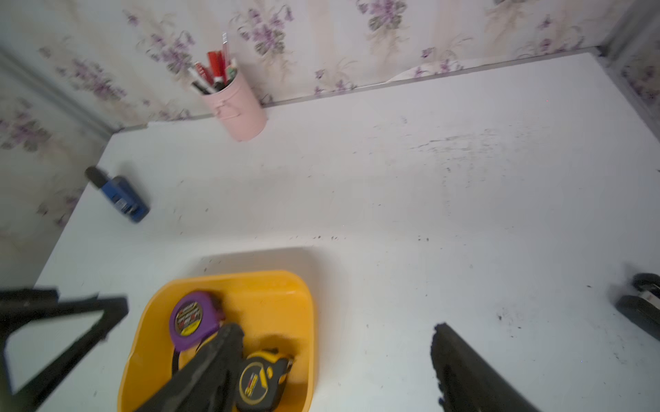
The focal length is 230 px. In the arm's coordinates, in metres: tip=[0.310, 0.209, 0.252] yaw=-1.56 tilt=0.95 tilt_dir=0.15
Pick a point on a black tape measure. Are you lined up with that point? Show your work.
Black tape measure: at (266, 365)
Going straight down, the gripper lands at: (370, 334)
Error right in the image ≈ -0.125 m
Error up in the image ≈ -0.033 m
Image right, in the arm's axes = (cos(yaw), sin(yaw)) = (cos(-1.56), sin(-1.56)) = (0.011, -1.000)
Image up, in the arm's axes = (-sin(yaw), cos(yaw)) = (1.000, 0.011)
Move = error right · image right + error up · image up = -0.125 · (0.011, -1.000) + (-0.033) · (1.000, 0.011) = (-0.034, 0.125) m
Goal = tip + move = (0.310, 0.209) + (-0.034, 0.125) = (0.276, 0.334) m
Length of the move = √((-0.034)² + 0.125²) = 0.130 m
Lined up (within 0.02 m)? 0.130 ≥ 0.02, so no
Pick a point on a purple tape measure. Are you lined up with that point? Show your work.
Purple tape measure: at (198, 315)
Going straight down, the gripper lands at: (370, 334)
Error right in the image ≈ -0.241 m
Error up in the image ≈ 0.021 m
Image right, in the arm's axes = (cos(yaw), sin(yaw)) = (cos(-1.56), sin(-1.56)) = (0.011, -1.000)
Image up, in the arm's axes = (-sin(yaw), cos(yaw)) = (1.000, 0.011)
Move = error right · image right + error up · image up = -0.241 · (0.011, -1.000) + 0.021 · (1.000, 0.011) = (0.018, 0.241) m
Goal = tip + move = (0.310, 0.209) + (0.018, 0.241) = (0.328, 0.450) m
Length of the move = √(0.018² + 0.241²) = 0.242 m
Lined up (within 0.02 m)? 0.242 ≥ 0.02, so no
